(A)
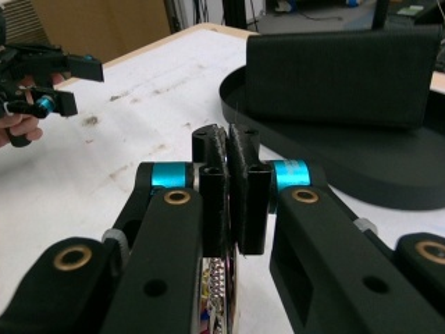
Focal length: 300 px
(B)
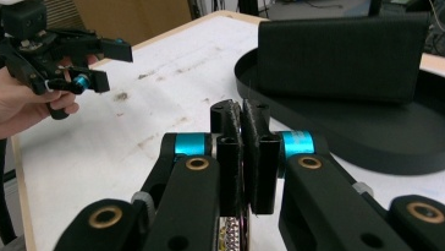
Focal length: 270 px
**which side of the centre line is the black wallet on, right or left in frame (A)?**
right

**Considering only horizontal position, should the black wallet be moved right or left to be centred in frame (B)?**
left

